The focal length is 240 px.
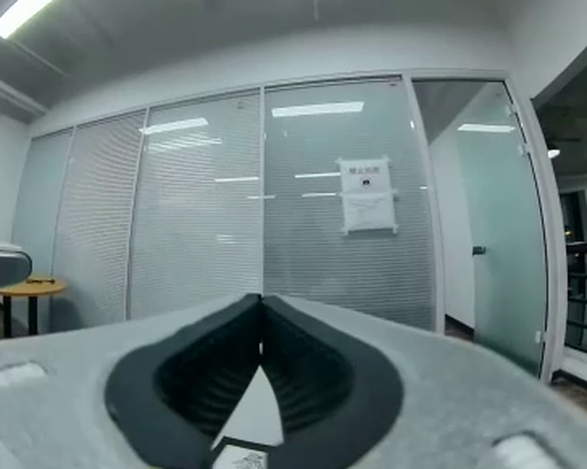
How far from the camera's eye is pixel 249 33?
1.680 m

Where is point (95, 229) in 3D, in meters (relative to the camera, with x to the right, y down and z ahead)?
(-1.724, 0.043, 1.765)

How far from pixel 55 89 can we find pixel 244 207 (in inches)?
128.46

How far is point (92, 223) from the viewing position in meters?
1.770

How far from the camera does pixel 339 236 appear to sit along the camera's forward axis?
5.212 feet

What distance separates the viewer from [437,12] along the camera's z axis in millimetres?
1511

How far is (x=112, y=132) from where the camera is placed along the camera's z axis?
5.861ft

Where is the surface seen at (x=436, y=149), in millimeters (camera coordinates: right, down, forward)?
(1329, -714, 2023)

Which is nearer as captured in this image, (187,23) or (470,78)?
(470,78)

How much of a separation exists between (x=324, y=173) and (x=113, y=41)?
3.004 m

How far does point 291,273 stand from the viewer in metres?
1.609

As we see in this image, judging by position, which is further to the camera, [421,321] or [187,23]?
[187,23]

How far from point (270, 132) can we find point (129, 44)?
217.6cm

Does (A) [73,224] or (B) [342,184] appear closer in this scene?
(B) [342,184]

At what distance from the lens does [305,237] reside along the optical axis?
1605 millimetres

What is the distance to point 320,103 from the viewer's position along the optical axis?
1.616m

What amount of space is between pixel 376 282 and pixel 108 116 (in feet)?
8.949

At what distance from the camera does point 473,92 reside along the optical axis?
1.605m

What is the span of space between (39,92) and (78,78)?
1.015m

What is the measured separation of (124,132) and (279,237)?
1716mm

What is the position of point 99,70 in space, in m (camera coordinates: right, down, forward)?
(-2.257, -1.821, 1.852)
